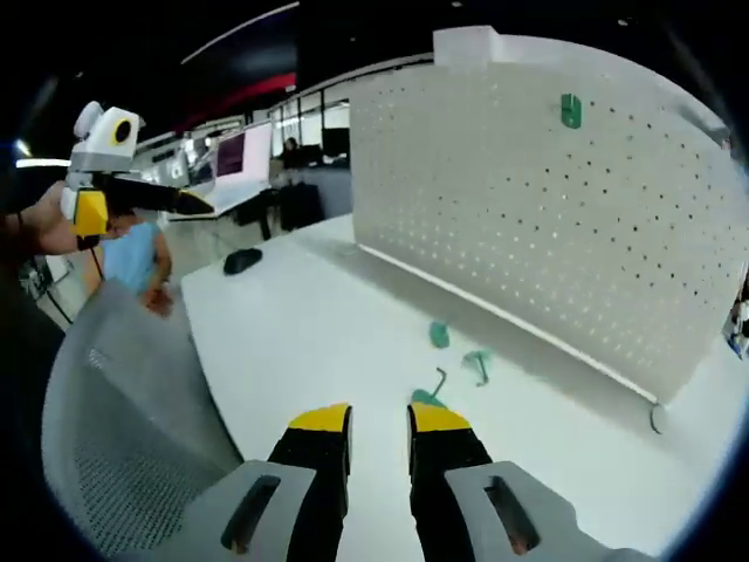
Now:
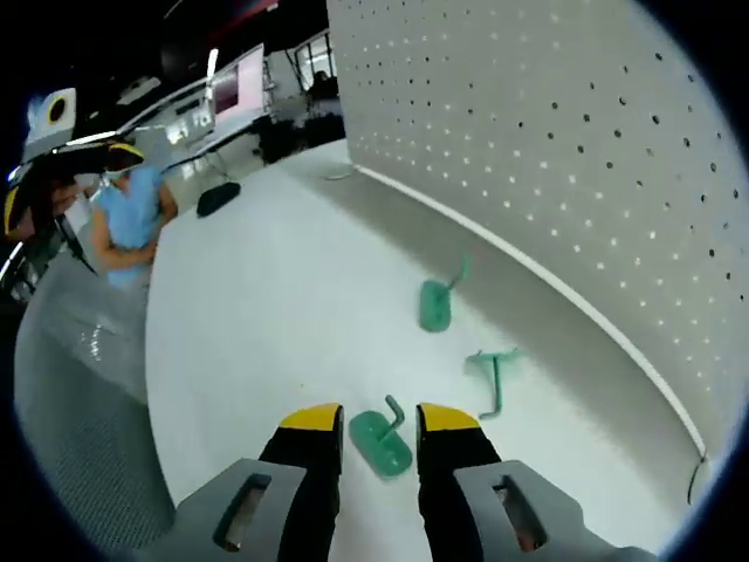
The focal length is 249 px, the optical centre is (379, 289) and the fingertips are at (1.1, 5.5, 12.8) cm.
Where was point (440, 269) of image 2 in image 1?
[437, 315]
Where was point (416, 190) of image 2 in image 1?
[413, 266]
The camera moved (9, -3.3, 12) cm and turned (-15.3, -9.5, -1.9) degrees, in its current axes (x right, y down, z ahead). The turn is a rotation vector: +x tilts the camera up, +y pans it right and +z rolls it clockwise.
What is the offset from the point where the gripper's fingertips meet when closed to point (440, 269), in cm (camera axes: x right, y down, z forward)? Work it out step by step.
In image 1: (437, 315)
Lens distortion: small
With the camera's turn undone = (437, 315) rotated by (15.3, 9.5, 1.9) degrees = (484, 250)
Shift in x = 484 - 440 = 44 px
Pixels from centre = 484 - 379 = 105 px
Depth = (focal length * move right - pixels from centre * move ahead) / shift = (249 * 9 - 105 * 12) / 44 = (2241 - 1260) / 44 = 981 / 44 = 22.3 cm
Right of the camera = (x - centre x) * depth / focal length = (440 - 379) * 22.3 / 249 = 5.5 cm
Down from the camera = (y - centre y) * depth / focal length = (269 - 289) * 22.3 / 249 = -1.8 cm
Offset = (right, down, depth) - fingertips = (5.5, -1.8, 22.3) - (1.1, 5.5, 12.8) = (4.4, -7.3, 9.5) cm
Between the fingers? no
